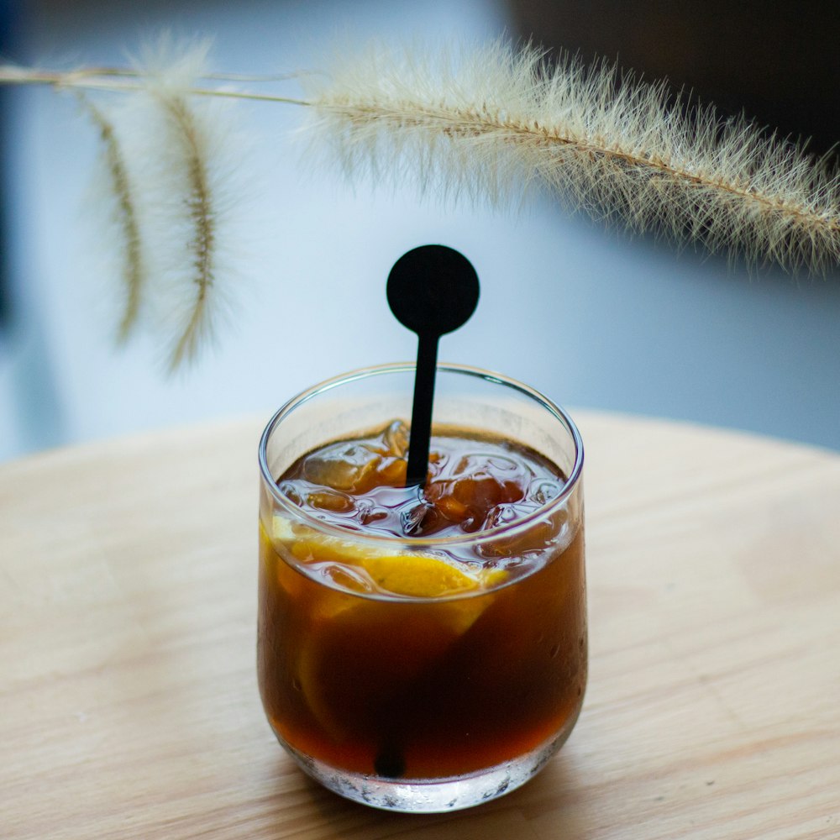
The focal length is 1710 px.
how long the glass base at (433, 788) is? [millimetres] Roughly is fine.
64 millimeters
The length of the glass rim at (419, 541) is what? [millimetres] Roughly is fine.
80 millimeters
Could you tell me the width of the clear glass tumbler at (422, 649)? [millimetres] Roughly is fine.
79 millimeters
